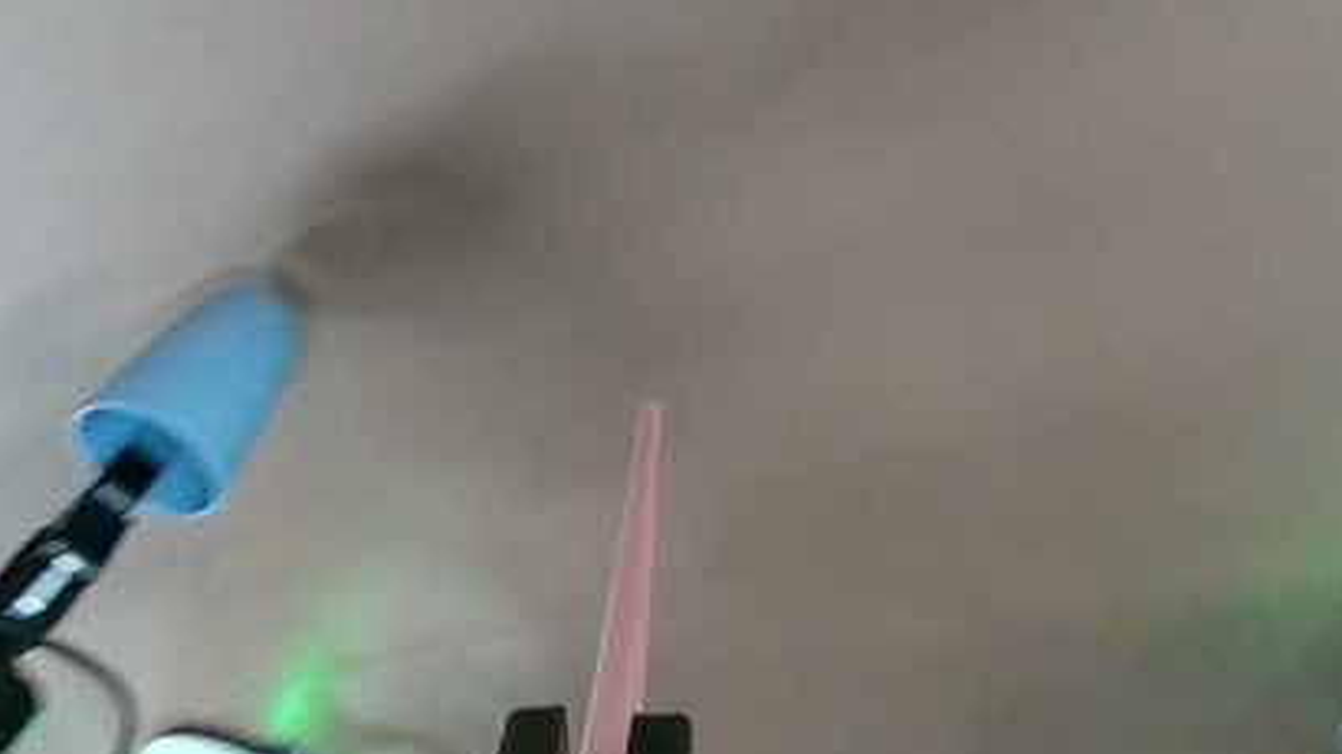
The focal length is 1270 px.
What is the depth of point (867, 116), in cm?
55.7
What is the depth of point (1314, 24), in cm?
48.9
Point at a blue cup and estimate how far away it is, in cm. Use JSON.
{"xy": [191, 401], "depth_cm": 56.3}
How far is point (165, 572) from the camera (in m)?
0.939
